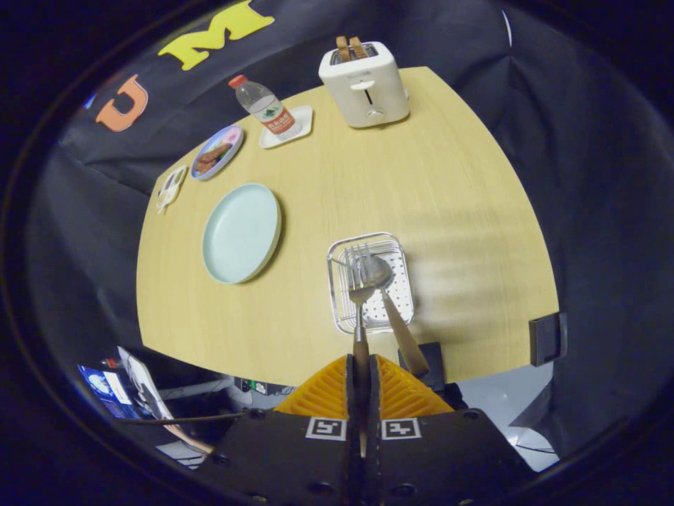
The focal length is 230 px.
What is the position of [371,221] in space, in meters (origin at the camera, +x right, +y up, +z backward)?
(0.051, 0.054, -0.337)

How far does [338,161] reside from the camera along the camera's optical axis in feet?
1.286

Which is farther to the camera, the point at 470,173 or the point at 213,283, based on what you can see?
the point at 213,283

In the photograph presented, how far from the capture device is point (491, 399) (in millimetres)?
701

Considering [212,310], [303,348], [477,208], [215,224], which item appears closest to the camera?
[477,208]

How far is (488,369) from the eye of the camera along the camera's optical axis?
211mm

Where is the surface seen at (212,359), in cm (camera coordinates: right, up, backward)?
(-28.3, -25.8, -38.8)

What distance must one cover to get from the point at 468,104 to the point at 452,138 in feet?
1.875

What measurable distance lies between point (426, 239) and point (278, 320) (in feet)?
0.885

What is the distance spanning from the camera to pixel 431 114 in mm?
352

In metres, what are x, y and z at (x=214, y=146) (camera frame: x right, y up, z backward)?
(-0.402, 0.380, -0.566)

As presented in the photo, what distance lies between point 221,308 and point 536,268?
21.60 inches

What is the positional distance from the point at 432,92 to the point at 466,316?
0.539m

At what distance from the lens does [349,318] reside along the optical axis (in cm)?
29.9

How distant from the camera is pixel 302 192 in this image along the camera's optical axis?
0.401 m

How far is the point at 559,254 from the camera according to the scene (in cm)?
53.2

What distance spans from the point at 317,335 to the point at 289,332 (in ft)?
0.162

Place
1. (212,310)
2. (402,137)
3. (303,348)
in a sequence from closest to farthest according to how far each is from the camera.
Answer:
(303,348) → (402,137) → (212,310)

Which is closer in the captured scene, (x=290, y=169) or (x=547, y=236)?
(x=290, y=169)

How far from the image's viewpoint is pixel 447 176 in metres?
0.313

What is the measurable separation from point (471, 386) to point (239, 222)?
1.207 m

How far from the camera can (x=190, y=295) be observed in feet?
1.481

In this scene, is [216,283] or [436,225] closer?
[436,225]
